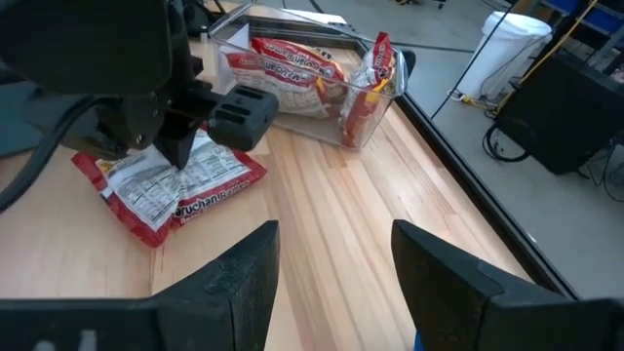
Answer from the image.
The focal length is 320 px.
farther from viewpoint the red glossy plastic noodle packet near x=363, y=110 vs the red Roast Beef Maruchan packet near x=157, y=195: the red glossy plastic noodle packet
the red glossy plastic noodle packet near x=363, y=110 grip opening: 4.5 centimeters
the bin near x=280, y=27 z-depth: 59.8 centimeters
